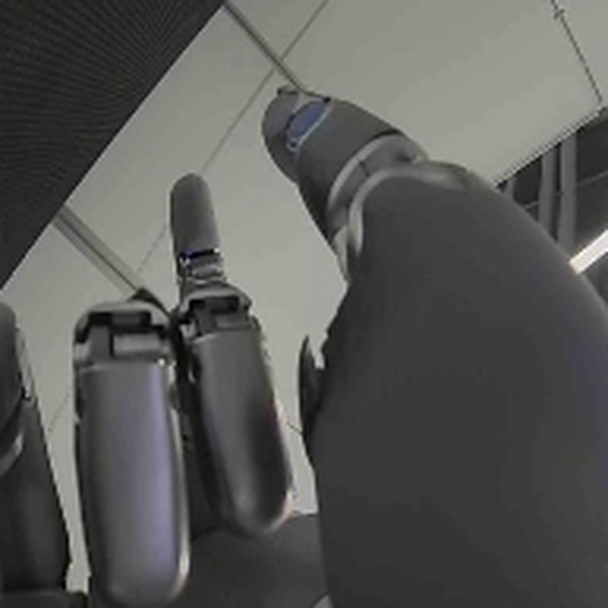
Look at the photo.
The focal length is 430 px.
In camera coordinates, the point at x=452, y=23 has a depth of 1.22 m.
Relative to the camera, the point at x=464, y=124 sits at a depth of 1.35 m.
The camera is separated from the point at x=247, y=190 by 1.35 m.
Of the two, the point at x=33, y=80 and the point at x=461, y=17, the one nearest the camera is the point at x=33, y=80.
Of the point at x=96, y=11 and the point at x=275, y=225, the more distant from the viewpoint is the point at x=275, y=225.
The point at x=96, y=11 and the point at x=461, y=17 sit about 1.22 m from each other.
